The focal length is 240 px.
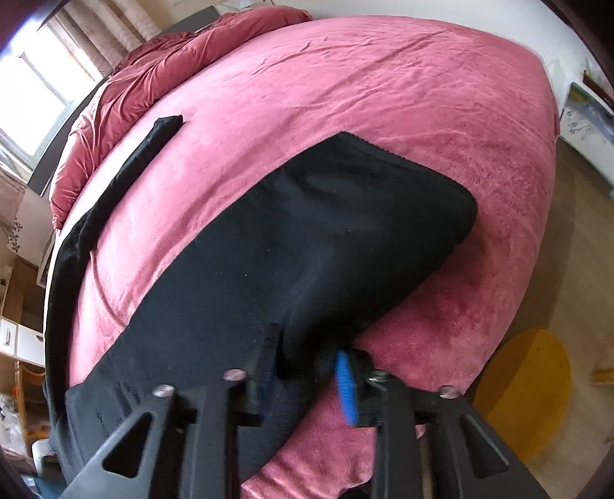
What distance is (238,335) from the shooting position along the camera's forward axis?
0.451 feet

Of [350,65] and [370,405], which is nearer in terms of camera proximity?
[370,405]

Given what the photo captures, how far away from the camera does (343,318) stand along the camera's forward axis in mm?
118

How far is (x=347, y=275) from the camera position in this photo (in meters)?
0.12

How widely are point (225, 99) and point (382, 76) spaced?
0.893 ft

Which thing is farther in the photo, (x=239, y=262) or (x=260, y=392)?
(x=239, y=262)

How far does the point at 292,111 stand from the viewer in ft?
0.84

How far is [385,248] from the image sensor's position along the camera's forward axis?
11.7cm

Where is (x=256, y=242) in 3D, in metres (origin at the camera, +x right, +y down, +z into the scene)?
(-0.032, -0.018, 0.158)

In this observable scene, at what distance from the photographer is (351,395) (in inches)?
2.82

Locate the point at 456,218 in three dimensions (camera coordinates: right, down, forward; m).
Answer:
(0.091, -0.030, 0.119)

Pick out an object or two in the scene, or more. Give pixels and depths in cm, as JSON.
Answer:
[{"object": "pants", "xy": [307, 238], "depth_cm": 14.3}]

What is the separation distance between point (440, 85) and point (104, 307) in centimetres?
55.1

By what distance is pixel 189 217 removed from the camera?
0.728ft

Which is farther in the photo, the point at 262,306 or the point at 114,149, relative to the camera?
the point at 114,149

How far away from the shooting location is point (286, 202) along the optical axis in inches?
6.32

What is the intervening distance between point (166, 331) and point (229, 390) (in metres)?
0.13

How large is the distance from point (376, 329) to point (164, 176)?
33.3 centimetres
